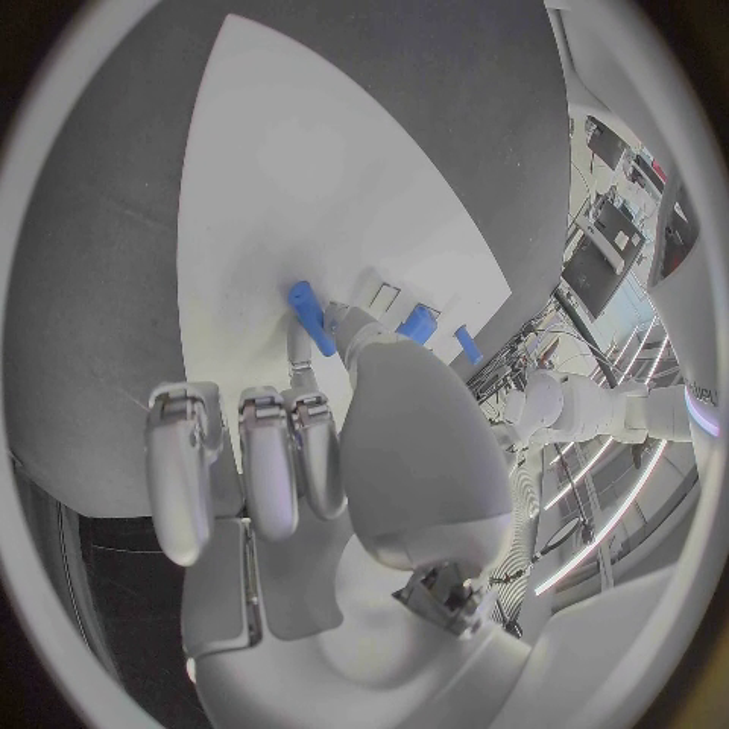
Query: Along the viewing direction, how far away is the surface at (378, 207)? (in cm) Answer in JSON.
Result: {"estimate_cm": 10.7}
Query: Estimate how far from the lens the surface at (473, 216) is. (in cm) Answer in JSON.
Result: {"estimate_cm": 14.1}
Query: Depth estimate for the surface at (246, 222), please. (in cm) Answer in JSON.
Result: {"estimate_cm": 8.2}
